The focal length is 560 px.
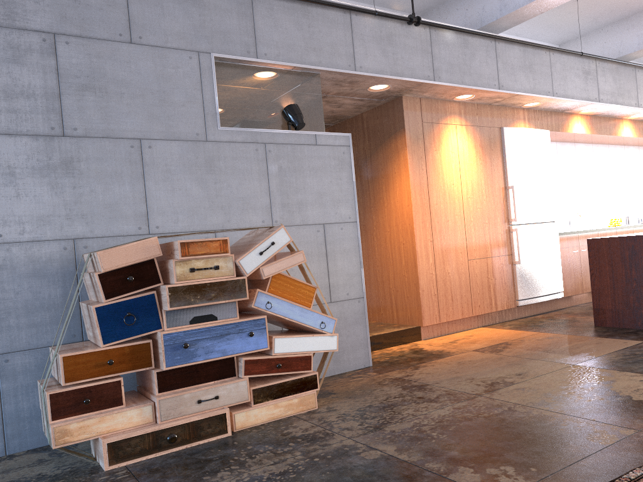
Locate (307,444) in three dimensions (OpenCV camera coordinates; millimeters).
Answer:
(-215, 1097, 3182)

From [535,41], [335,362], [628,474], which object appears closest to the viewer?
[628,474]

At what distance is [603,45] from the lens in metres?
8.14

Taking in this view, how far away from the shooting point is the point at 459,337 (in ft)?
20.1

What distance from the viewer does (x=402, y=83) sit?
5632 millimetres

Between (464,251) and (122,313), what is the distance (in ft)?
14.1

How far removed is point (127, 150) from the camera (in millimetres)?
3983

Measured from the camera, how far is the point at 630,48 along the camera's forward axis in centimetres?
783

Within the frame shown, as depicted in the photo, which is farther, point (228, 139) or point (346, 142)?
point (346, 142)

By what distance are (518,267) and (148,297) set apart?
16.4 feet

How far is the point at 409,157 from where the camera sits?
6.13 meters

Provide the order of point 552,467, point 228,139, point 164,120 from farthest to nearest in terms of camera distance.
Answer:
point 228,139 → point 164,120 → point 552,467

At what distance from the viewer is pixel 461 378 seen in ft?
14.3

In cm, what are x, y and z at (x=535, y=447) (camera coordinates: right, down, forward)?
(97, 99, 283)

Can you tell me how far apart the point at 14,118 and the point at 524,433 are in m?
3.68

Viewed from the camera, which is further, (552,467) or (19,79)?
(19,79)

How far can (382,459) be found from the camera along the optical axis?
287cm

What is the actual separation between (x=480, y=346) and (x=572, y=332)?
1.06 metres

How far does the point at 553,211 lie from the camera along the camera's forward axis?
7.47 metres

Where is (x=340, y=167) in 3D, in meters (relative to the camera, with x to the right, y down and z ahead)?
(-0.04, -0.77, 5.02)

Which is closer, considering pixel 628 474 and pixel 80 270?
pixel 628 474

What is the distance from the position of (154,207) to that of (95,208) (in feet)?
1.30

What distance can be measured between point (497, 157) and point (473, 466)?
500 centimetres
